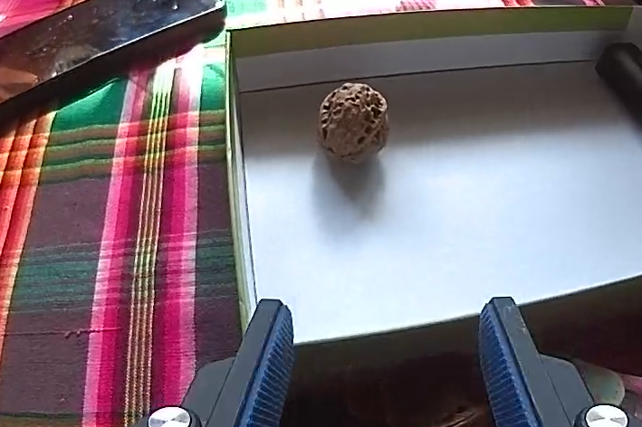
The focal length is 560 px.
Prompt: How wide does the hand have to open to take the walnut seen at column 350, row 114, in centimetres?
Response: 2.6

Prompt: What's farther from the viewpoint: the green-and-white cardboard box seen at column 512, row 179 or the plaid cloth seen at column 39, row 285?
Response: green-and-white cardboard box

